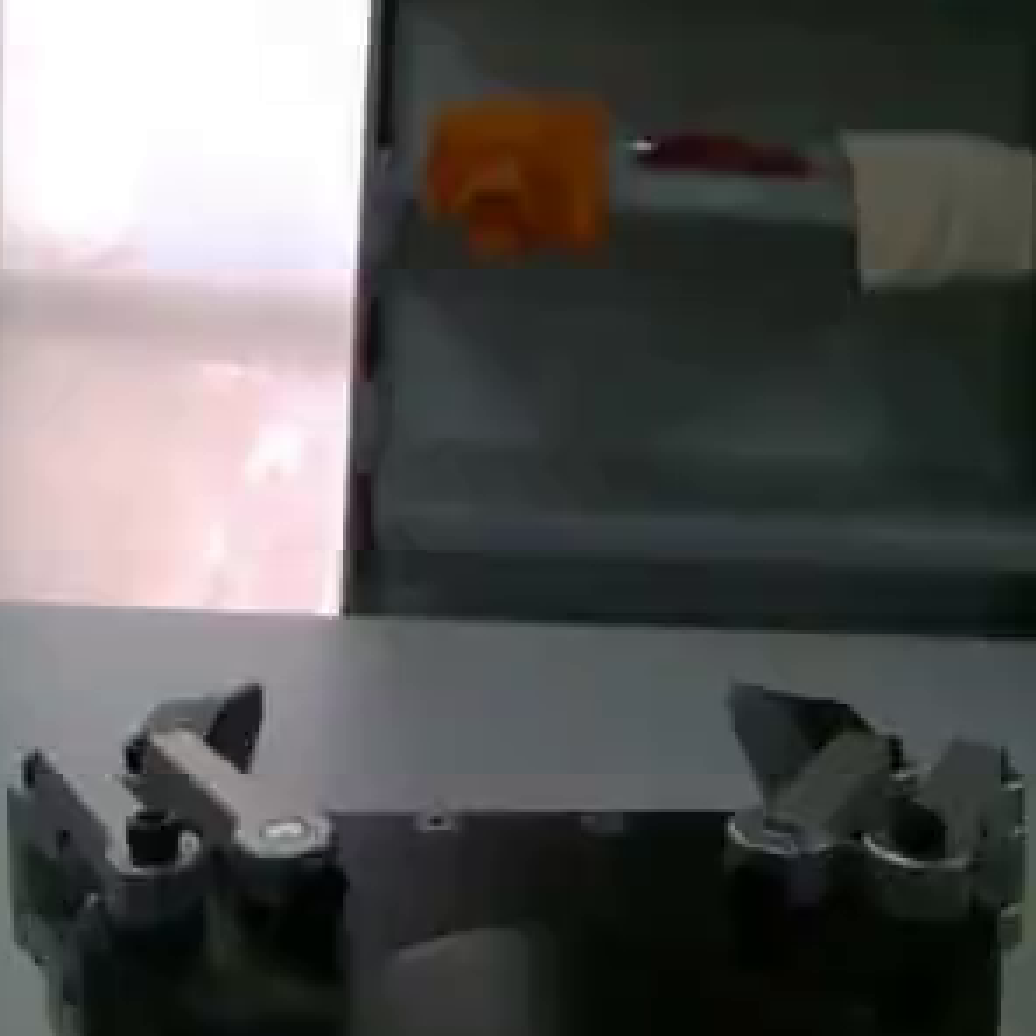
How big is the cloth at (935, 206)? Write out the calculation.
Real size ~ 19.3 cm
Edge pixels: (857, 212), (1035, 199)
Apparent size = sqrt((1035 - 857)**2 + (212 - 199)**2) = 178 px
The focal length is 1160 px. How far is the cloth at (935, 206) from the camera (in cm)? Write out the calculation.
Depth = focal length * real size / apparent size = 1160 * 19.3 / 178 = 125.8 cm
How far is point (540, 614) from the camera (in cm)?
158.7
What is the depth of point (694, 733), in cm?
52.3
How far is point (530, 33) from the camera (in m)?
1.53
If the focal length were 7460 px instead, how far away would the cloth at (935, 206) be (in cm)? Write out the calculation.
Depth = focal length * real size / apparent size = 7460 * 19.3 / 178 = 808.9 cm
